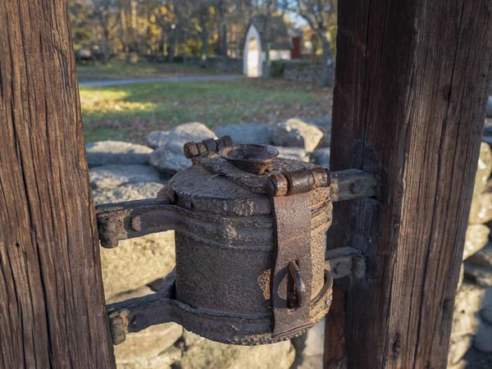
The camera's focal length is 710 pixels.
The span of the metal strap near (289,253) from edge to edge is 44 mm.
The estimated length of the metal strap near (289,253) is 171 mm.
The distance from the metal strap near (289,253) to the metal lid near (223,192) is 109 mm.
